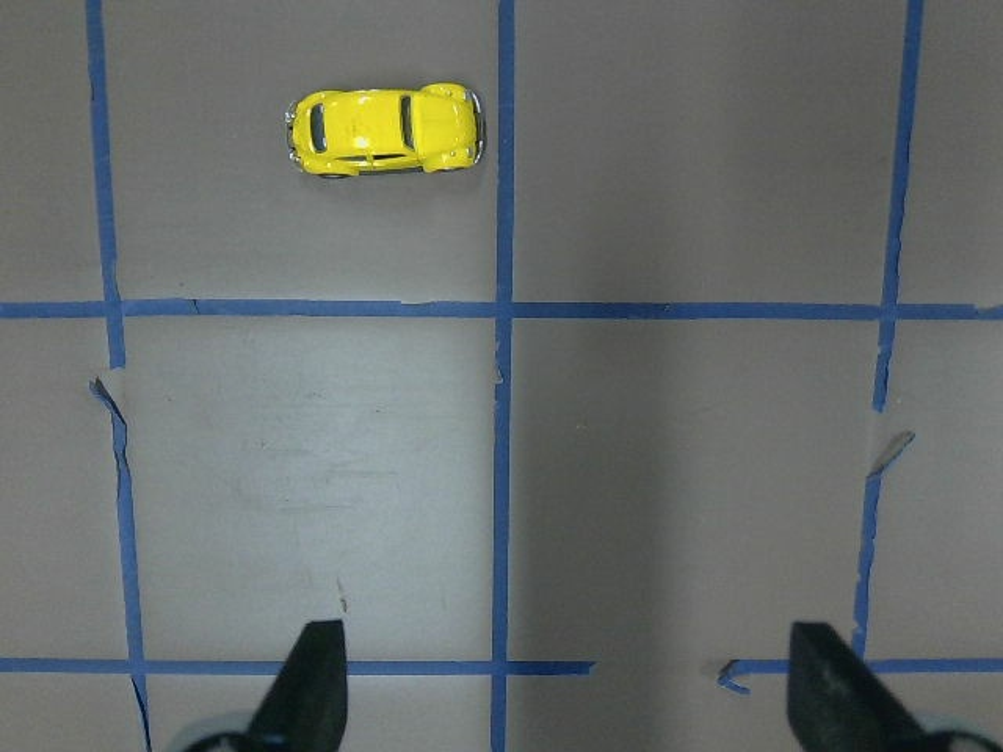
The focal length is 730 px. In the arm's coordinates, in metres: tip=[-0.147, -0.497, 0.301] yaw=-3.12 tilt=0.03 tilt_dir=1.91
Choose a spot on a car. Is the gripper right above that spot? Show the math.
Car: at (367, 132)
Going straight down, the gripper lands at: (521, 407)
Offset right in the picture ≈ -0.086 m
Offset up in the picture ≈ 0.163 m
Picture right, in the arm's axes = (cos(yaw), sin(yaw)) = (cos(-3.12), sin(-3.12)) = (-1.000, -0.022)
Picture up, in the arm's axes = (-sin(yaw), cos(yaw)) = (0.022, -1.000)
Move = offset right × picture right + offset up × picture up = -0.086 × (-1.000, -0.022) + 0.163 × (0.022, -1.000) = (0.090, -0.161) m
Goal = tip + move = (-0.147, -0.497) + (0.090, -0.161) = (-0.057, -0.658) m
Distance to move = √(0.090² + (-0.161)²) = 0.184 m
Lined up (within 0.02 m)? 0.184 ≥ 0.02, so no
